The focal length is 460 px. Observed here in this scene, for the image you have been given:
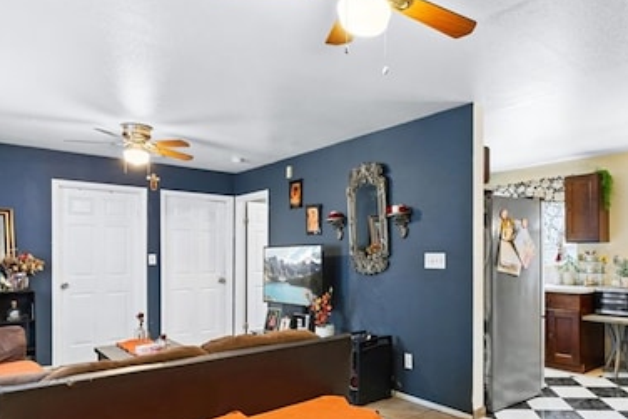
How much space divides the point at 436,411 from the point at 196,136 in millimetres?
3340

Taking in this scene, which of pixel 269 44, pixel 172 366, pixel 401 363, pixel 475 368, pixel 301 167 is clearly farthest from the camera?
pixel 301 167

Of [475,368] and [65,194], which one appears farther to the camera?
[65,194]

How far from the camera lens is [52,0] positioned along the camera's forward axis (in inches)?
94.4

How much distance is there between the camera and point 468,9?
2.14 metres

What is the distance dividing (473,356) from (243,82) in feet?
8.14

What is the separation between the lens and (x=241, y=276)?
21.0ft

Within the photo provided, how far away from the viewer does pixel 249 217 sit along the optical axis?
661cm

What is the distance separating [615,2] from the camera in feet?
6.40

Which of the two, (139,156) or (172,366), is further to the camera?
(139,156)

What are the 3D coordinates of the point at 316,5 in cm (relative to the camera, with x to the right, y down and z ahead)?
(4, -90, 222)

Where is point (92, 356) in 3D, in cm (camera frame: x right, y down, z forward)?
(-237, 165, 543)

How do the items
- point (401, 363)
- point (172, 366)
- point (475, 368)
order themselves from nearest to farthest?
point (172, 366) → point (475, 368) → point (401, 363)

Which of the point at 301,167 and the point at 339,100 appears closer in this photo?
the point at 339,100

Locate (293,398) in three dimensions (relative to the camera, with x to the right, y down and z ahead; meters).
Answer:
(-0.09, 0.86, 2.04)

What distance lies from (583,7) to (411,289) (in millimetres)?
2393

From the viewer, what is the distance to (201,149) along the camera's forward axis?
210 inches

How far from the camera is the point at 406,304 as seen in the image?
12.4 ft

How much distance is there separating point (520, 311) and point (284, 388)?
2.44 m

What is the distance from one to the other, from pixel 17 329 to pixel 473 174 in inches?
153

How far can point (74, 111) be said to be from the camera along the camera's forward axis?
4.05 metres

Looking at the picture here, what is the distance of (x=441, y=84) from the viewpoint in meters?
3.03

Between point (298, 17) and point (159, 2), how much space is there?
0.60 m
